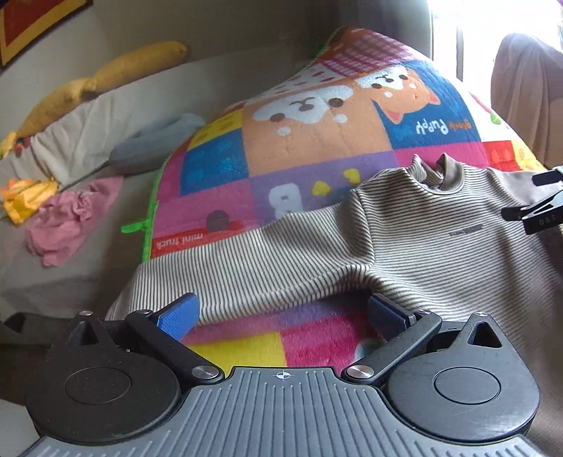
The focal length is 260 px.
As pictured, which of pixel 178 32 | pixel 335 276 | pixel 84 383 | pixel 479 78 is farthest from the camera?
pixel 479 78

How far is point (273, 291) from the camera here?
217 millimetres

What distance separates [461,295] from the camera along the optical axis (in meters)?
0.191

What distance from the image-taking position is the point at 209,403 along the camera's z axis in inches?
1.92

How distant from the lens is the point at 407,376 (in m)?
0.056

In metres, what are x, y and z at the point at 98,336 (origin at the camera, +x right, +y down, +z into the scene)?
(-0.062, 0.035, 0.067)

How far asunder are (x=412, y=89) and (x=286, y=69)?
2.079ft

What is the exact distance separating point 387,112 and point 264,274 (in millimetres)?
280

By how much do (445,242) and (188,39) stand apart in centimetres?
112.2

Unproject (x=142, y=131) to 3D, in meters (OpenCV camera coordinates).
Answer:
(-0.471, -0.347, 0.752)

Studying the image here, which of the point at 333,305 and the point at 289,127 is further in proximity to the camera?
the point at 289,127

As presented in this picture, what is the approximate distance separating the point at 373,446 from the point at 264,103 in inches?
17.07

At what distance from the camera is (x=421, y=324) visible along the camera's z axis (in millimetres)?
84

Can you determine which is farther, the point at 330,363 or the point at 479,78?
the point at 479,78

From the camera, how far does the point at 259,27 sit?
82.4 cm

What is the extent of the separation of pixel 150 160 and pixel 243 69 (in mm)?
475

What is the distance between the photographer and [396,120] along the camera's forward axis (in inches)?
12.60

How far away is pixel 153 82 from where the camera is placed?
73.4cm

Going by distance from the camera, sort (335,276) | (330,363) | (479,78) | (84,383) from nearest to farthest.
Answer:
(84,383) < (330,363) < (335,276) < (479,78)

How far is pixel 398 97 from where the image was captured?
0.329 m

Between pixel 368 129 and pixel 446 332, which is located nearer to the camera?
pixel 446 332

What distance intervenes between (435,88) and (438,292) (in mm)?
345

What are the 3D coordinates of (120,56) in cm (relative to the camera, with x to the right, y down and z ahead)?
(-60.4, -66.2, 67.2)
